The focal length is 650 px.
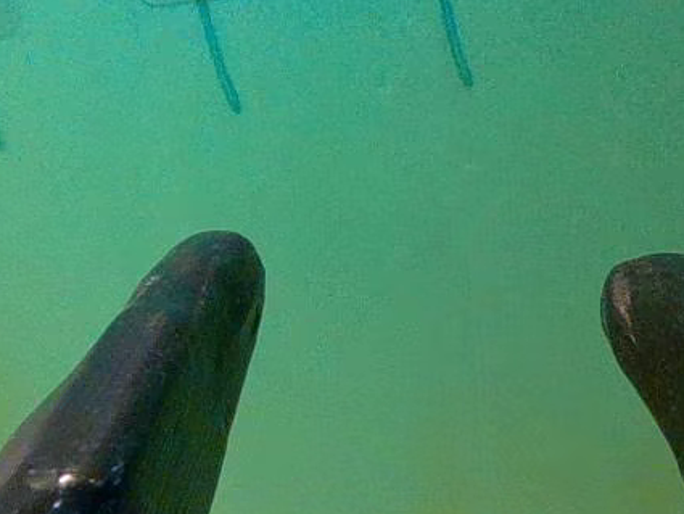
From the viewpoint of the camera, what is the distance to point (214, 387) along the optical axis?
80mm

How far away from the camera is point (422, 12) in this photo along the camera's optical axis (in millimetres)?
255

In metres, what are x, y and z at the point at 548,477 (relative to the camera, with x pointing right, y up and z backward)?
(0.096, -0.103, -0.301)

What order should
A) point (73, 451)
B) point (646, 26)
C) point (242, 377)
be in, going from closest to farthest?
point (73, 451) → point (242, 377) → point (646, 26)

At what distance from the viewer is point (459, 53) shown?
0.840 feet

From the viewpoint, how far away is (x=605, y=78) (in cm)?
24.8

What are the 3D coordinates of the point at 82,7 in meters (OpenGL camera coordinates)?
(-0.108, 0.104, -0.278)

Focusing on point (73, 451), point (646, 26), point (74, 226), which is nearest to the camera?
point (73, 451)

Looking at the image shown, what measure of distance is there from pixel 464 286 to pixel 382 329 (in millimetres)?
42

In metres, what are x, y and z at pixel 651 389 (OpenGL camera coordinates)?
(0.044, -0.019, -0.089)

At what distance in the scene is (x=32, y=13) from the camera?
0.927 ft

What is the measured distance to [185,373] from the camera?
70 millimetres

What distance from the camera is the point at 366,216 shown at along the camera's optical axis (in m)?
0.282

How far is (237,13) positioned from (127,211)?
0.101 m

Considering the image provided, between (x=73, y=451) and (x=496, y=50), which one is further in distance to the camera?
(x=496, y=50)

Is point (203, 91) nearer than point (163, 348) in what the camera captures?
No

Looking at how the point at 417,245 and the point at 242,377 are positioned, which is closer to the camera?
the point at 242,377

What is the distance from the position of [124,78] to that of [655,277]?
253 millimetres

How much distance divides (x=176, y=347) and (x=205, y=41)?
229mm

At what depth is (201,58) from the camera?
0.906ft

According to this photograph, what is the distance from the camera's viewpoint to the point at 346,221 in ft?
0.933

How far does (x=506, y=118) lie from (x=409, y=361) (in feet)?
0.381

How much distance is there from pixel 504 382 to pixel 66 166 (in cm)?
21.9
